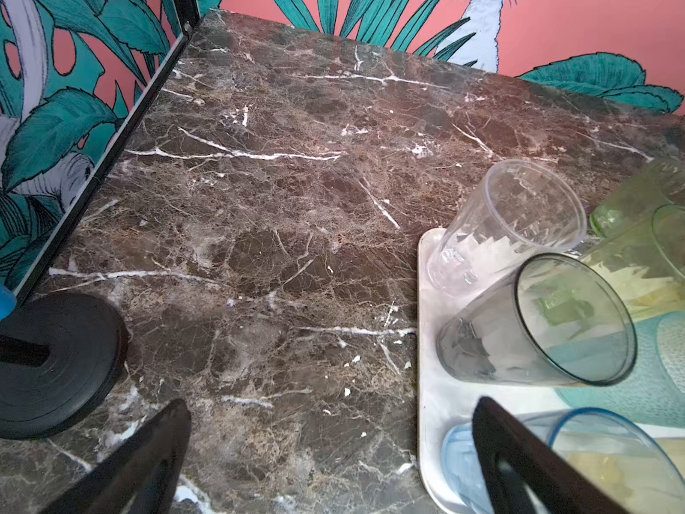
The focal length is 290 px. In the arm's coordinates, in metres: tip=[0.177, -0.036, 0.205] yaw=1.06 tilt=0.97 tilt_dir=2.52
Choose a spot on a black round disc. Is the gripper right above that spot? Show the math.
Black round disc: at (24, 402)
Where the gripper would land: (296, 415)
Error right in the image: about -0.220 m
Error up in the image: about 0.010 m
Image right, in the arm's axes = (cos(yaw), sin(yaw)) = (cos(1.06), sin(1.06)) = (0.489, 0.872)
Image up, in the arm's axes = (-sin(yaw), cos(yaw)) = (-0.872, 0.489)
Move = error right * image right + error up * image up = -0.220 * (0.489, 0.872) + 0.010 * (-0.872, 0.489) = (-0.116, -0.187) m
New position = tip + move = (0.177, -0.036) + (-0.116, -0.187) = (0.061, -0.223) m
Distance to move = sqrt((-0.116)^2 + (-0.187)^2) = 0.220 m
Lined up (within 0.02 m)? 0.220 >= 0.02, so no
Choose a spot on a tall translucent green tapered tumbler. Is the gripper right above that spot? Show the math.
Tall translucent green tapered tumbler: at (666, 266)
Where the gripper would land: (296, 415)
Error right in the image: about 0.276 m
Error up in the image: about 0.093 m
Image right, in the arm's axes = (cos(yaw), sin(yaw)) = (cos(1.06), sin(1.06)) = (0.489, 0.872)
Image up, in the arm's axes = (-sin(yaw), cos(yaw)) = (-0.872, 0.489)
Move = error right * image right + error up * image up = 0.276 * (0.489, 0.872) + 0.093 * (-0.872, 0.489) = (0.054, 0.286) m
New position = tip + move = (0.177, -0.036) + (0.054, 0.286) = (0.231, 0.250) m
Distance to move = sqrt(0.054^2 + 0.286^2) = 0.291 m
Lined up (within 0.02 m)? 0.291 >= 0.02, so no
